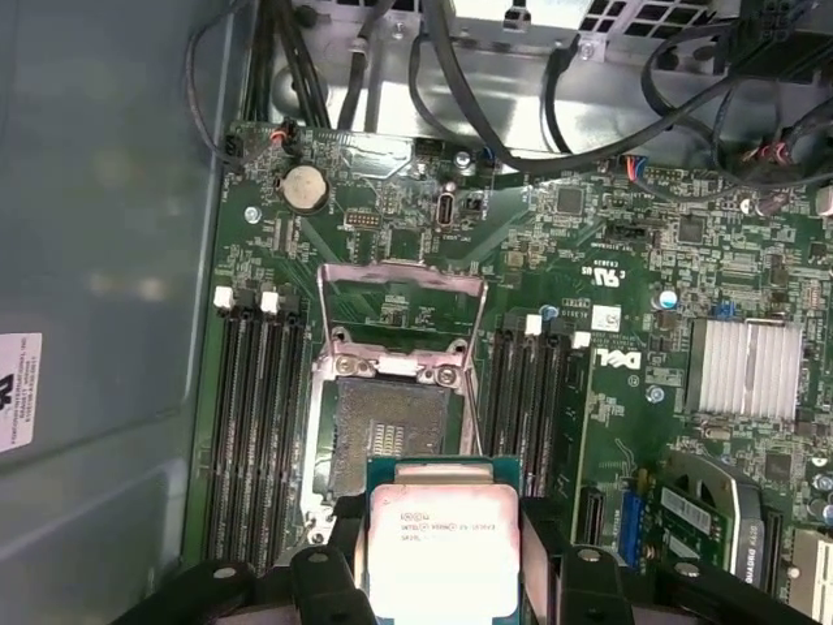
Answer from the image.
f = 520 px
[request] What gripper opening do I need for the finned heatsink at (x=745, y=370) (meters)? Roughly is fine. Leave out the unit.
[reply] 0.05
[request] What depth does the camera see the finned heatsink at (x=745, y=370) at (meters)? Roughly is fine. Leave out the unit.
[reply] 0.23
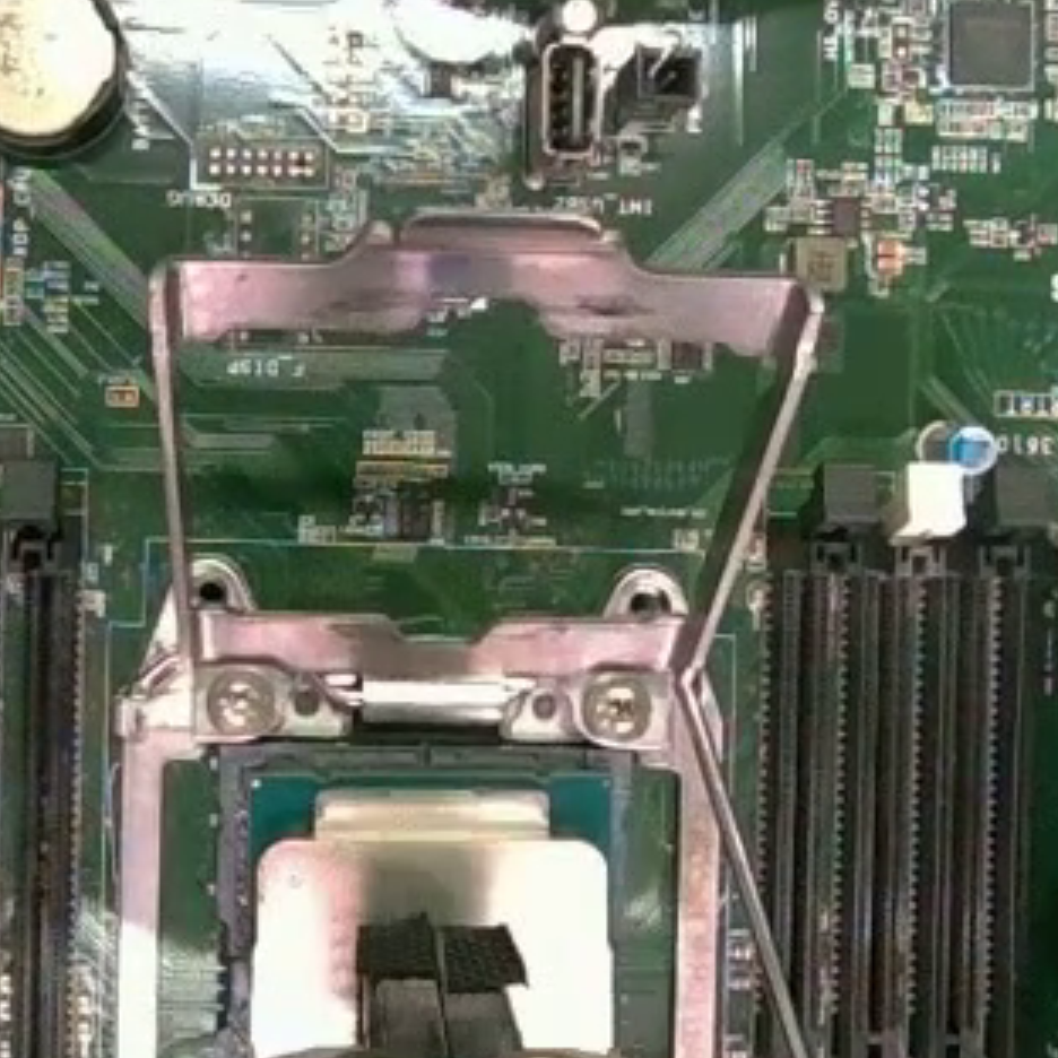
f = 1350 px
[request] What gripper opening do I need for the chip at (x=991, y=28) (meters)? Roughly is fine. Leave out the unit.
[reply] 0.01
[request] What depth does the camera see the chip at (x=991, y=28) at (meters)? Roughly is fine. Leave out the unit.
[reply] 0.17
